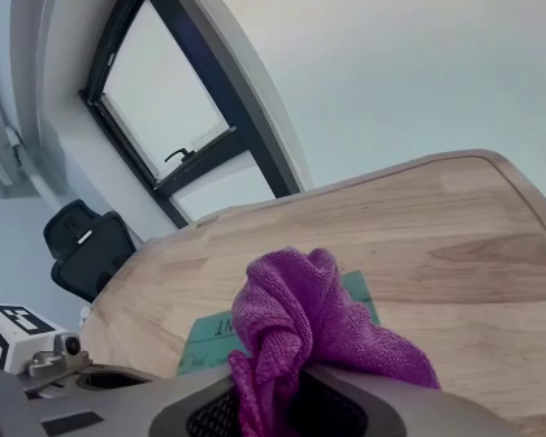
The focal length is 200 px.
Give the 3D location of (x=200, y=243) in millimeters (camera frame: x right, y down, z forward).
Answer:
(-177, 58, 466)

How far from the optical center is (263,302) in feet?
0.281

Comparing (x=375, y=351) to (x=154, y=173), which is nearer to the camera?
(x=375, y=351)

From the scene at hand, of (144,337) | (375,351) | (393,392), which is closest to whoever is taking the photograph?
(393,392)

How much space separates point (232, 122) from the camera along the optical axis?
2.362 feet

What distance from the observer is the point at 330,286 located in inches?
3.57

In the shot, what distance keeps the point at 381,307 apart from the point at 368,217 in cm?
13.1

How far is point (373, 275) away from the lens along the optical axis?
0.161 metres

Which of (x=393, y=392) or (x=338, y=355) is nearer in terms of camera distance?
(x=393, y=392)

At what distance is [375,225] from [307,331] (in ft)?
0.589

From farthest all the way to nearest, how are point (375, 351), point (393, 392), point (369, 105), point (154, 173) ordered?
point (154, 173)
point (369, 105)
point (375, 351)
point (393, 392)

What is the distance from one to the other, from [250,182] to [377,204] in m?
0.703

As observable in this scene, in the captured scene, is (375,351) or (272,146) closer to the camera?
(375,351)

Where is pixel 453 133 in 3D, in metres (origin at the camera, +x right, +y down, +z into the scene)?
(0.541, -0.296, 0.469)

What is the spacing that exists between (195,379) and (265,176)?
2.504ft

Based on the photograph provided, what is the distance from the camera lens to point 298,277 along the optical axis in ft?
0.303

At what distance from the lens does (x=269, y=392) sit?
0.215ft

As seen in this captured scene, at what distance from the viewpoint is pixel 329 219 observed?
27.6cm

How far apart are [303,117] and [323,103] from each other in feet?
0.286

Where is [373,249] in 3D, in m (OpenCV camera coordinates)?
(0.105, 0.029, 0.188)

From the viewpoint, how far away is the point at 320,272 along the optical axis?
9.3 cm

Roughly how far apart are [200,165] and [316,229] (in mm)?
848

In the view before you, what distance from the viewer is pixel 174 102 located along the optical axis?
849 millimetres
